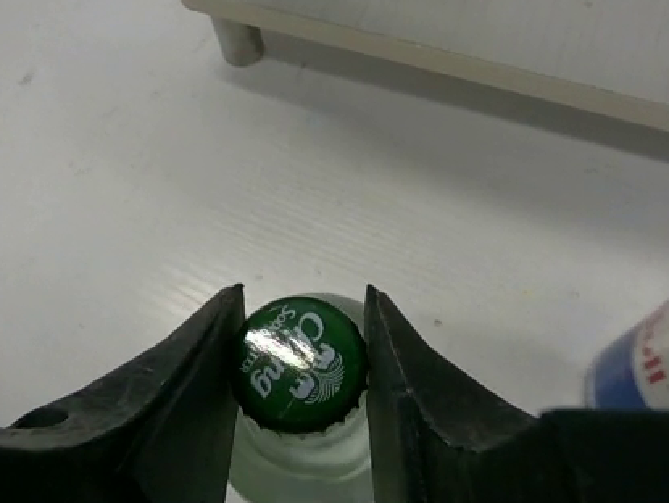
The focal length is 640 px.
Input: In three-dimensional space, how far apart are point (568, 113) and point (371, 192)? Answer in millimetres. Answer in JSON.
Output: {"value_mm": 111}
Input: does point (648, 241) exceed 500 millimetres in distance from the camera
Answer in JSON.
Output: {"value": false}
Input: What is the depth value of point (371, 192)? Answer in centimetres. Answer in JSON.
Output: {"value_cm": 31.9}
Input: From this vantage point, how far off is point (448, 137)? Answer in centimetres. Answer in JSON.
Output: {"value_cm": 32.7}
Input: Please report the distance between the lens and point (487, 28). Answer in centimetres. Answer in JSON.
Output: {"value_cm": 27.3}
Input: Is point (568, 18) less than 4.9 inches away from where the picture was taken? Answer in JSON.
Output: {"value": false}
